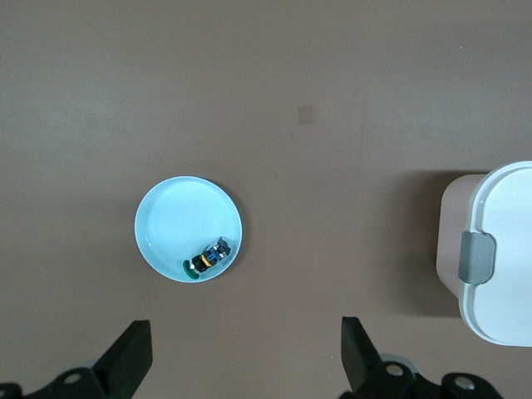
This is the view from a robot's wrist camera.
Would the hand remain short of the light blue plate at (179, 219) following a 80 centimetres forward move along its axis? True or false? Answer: False
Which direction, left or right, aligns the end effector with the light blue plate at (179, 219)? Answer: Left
